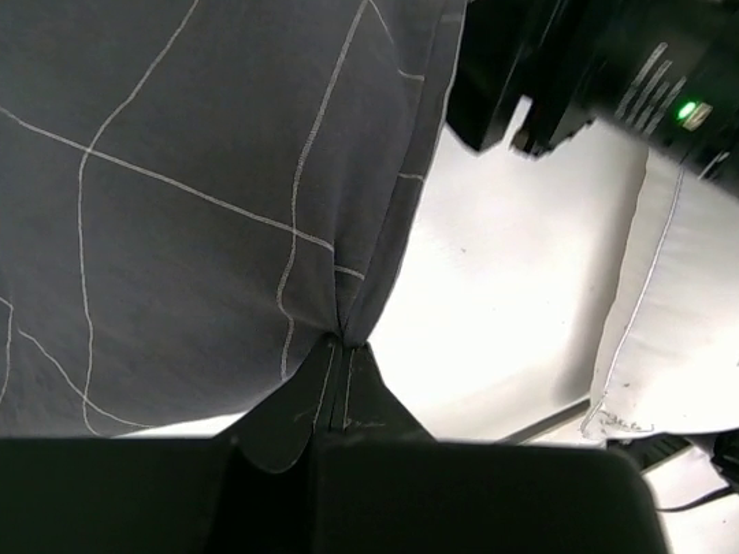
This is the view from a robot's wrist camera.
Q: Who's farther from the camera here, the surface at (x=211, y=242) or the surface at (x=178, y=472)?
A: the surface at (x=211, y=242)
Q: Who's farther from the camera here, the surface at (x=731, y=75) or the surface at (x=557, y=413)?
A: the surface at (x=557, y=413)
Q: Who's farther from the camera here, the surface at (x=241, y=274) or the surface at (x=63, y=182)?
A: the surface at (x=63, y=182)
